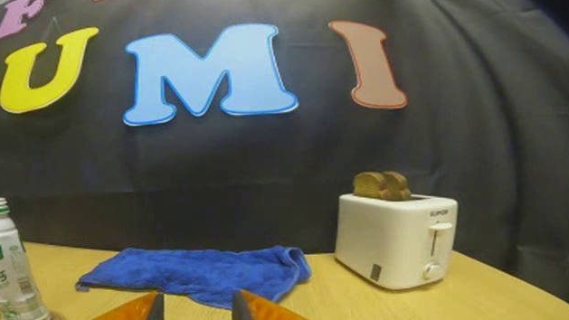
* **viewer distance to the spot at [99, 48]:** 60 cm.
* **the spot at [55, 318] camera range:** 22 cm.
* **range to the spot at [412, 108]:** 62 cm.
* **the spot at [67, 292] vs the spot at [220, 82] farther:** The spot at [220, 82].
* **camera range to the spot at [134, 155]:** 60 cm.
